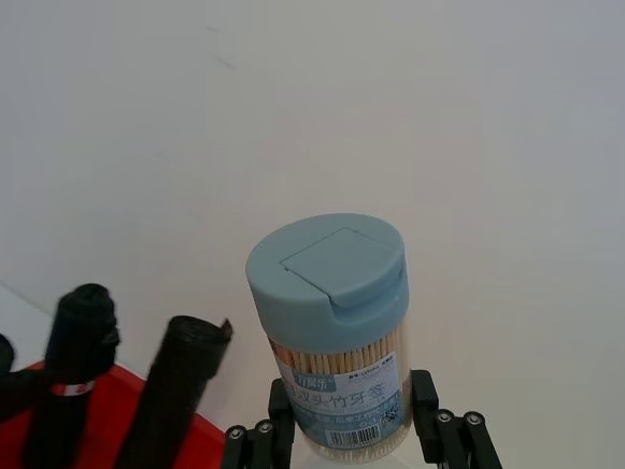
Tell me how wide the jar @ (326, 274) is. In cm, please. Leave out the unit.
3.7

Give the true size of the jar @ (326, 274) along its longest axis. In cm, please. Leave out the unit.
8.1

